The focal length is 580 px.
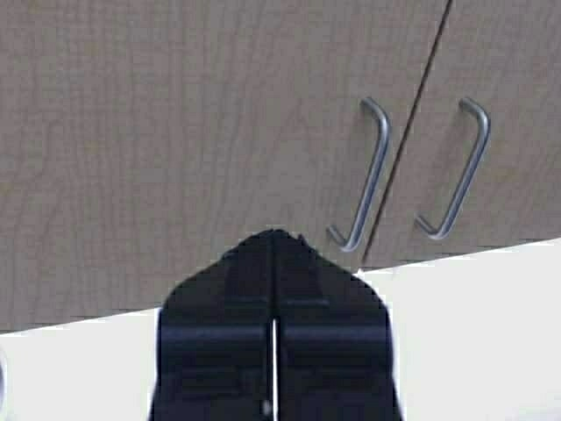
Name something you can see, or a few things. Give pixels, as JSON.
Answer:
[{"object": "cabinet", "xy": [176, 132]}]

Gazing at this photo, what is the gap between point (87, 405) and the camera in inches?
25.68
